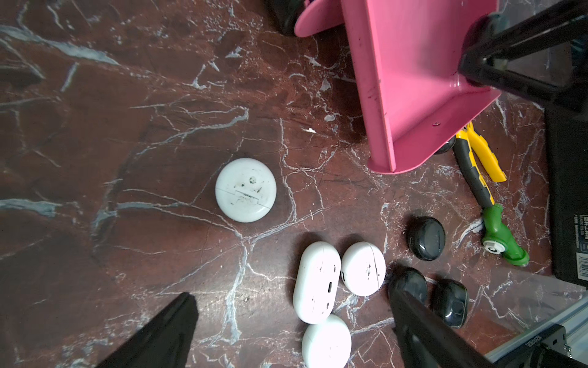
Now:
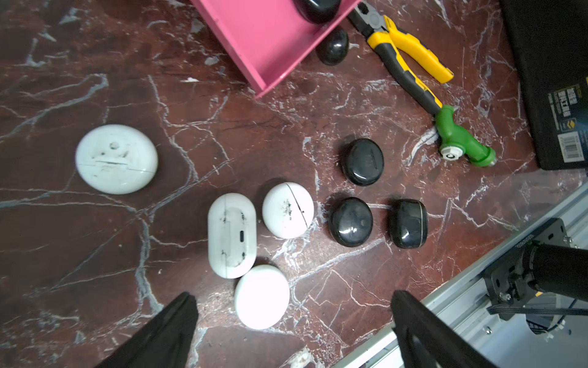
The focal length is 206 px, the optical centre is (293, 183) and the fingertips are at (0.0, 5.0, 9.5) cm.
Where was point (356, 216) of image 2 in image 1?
[417, 288]
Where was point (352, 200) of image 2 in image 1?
[413, 271]
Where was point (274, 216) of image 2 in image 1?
[353, 271]
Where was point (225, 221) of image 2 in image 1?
[320, 270]
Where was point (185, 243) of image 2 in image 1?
[272, 277]
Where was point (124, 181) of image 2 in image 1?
[249, 212]
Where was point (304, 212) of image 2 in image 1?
[379, 275]
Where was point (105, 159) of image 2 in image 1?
[243, 190]
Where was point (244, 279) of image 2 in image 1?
[318, 326]
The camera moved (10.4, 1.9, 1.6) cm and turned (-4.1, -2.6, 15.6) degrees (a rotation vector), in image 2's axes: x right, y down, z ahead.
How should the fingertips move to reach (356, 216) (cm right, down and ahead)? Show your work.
Same point in image 1: (417, 288)
Lens distortion: small
Without the rotation = (417, 288) rotated by (4.1, 2.6, -15.6) degrees = (448, 235)
Shift in x = 448 - 356 = 92 px
Pixels from centre = 448 - 293 = 155 px
Depth = (focal length × move right - pixels from centre × move ahead) / shift = (206 × 10.4 - 155 × 1.6) / 92 = (2142.4 - 248) / 92 = 1894.4 / 92 = 20.6 cm
Right of the camera ≈ 6.3 cm
Down from the camera ≈ 3.1 cm
Offset = (right, down, depth) - fingertips = (6.3, 3.1, 20.6) - (0.0, 5.0, 9.5) = (6.3, -1.9, 11.1) cm
Between the fingers? no
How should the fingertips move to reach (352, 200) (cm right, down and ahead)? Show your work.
Same point in image 1: (413, 271)
Lens distortion: small
Without the rotation = (413, 271) rotated by (4.1, 2.6, -15.6) degrees = (441, 220)
Shift in x = 441 - 352 = 89 px
Pixels from centre = 441 - 293 = 148 px
Depth = (focal length × move right - pixels from centre × move ahead) / shift = (206 × 10.4 - 148 × 1.6) / 89 = (2142.4 - 236.8) / 89 = 1905.6 / 89 = 21.4 cm
Right of the camera ≈ 6.1 cm
Down from the camera ≈ 1.6 cm
Offset = (right, down, depth) - fingertips = (6.1, 1.6, 21.4) - (0.0, 5.0, 9.5) = (6.1, -3.4, 11.9) cm
Between the fingers? no
